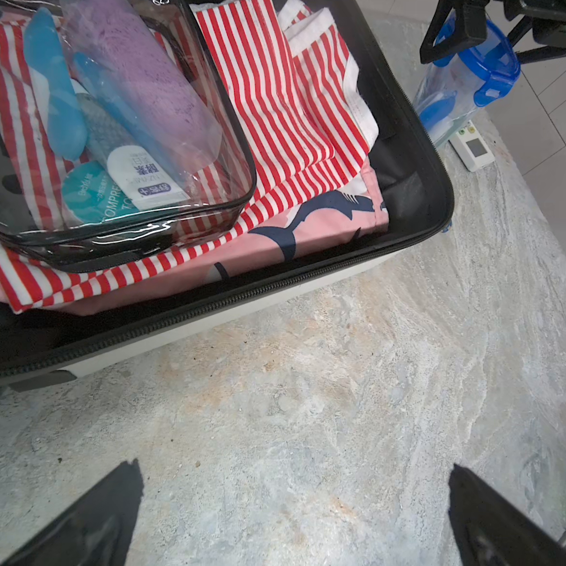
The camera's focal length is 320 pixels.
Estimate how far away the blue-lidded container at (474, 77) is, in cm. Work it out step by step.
Actual size ≈ 5.7 cm
Opposite edges: (444, 58), (483, 106)
Apparent size = √((483 - 444)² + (106 - 58)²) = 62 px
Depth = focal length × actual size / apparent size = 320 × 5.7 / 62 = 29.4 cm
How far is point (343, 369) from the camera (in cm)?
30.5
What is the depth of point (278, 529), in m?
0.24
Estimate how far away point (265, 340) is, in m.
0.28
